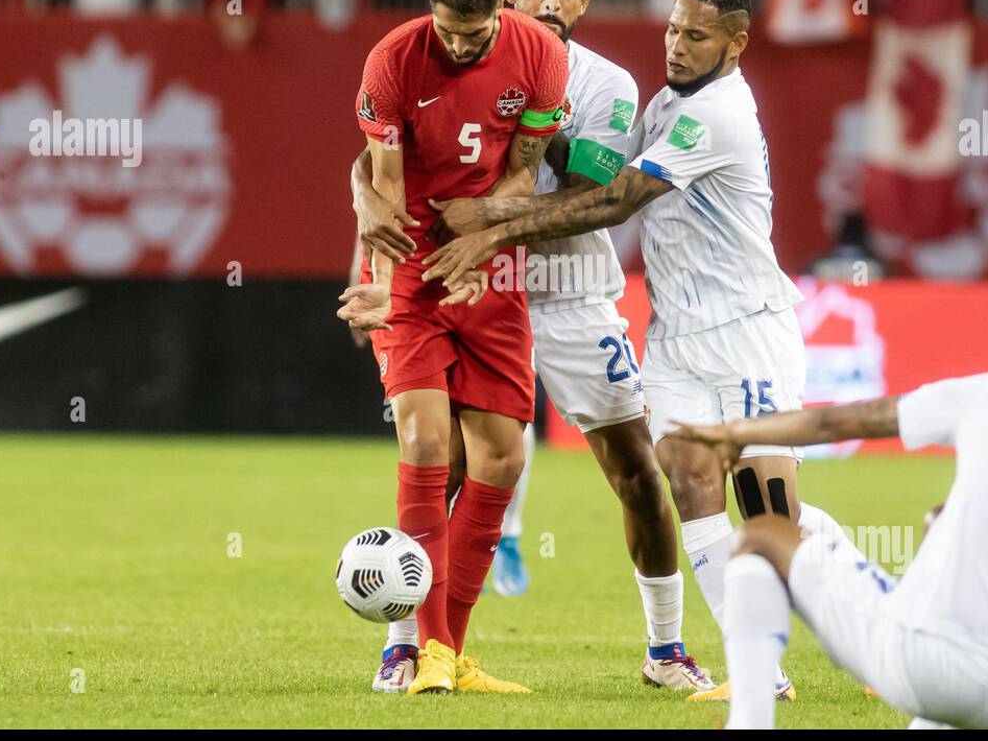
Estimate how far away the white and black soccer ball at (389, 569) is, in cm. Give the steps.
Endpoints: (335, 575), (432, 575)
Actual span ≈ 30.5 cm
Apparent span = 432 - 335 = 97 px
Focal length ≈ 1960 px
Depth = focal length * actual span / apparent span = 1960 * 30.5 / 97 = 616.3 cm
